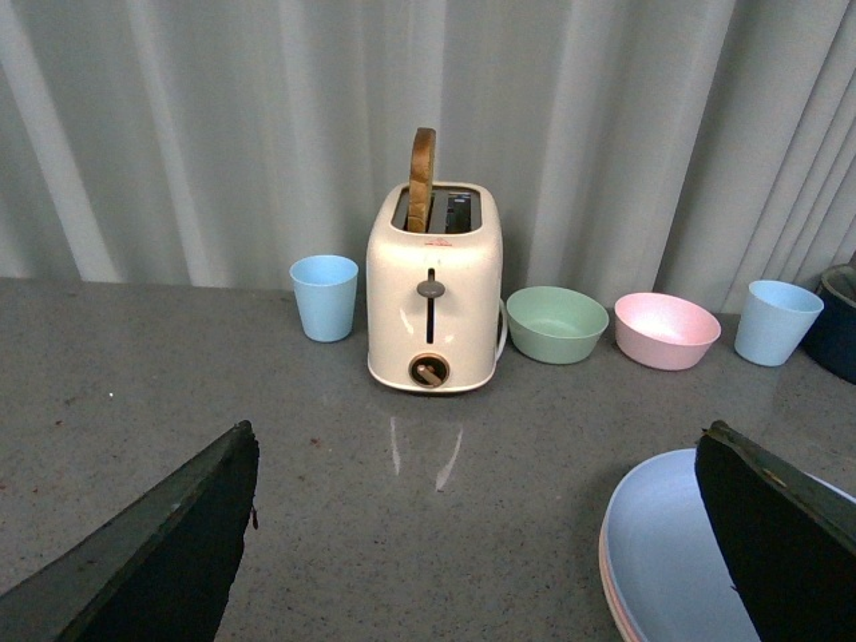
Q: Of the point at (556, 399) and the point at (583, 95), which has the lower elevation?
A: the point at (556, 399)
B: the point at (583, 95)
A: A
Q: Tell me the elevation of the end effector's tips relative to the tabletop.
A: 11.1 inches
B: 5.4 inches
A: A
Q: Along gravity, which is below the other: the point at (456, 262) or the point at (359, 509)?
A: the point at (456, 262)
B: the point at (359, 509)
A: B
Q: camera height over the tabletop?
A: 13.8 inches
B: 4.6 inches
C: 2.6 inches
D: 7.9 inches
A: A
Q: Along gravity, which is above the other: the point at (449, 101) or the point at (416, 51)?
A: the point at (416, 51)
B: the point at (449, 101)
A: A
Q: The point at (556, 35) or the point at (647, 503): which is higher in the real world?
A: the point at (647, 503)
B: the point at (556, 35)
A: B
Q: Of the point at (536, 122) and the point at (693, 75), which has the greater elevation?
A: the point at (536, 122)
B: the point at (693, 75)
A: B
